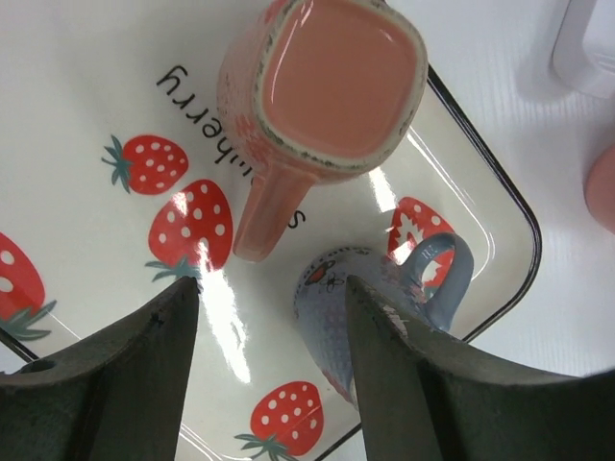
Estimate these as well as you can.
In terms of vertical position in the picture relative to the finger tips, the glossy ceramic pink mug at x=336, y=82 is further up.
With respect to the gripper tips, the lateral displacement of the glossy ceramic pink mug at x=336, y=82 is 20 mm to the right.
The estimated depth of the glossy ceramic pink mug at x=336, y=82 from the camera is 119 mm.
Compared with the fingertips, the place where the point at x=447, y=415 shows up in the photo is lower.
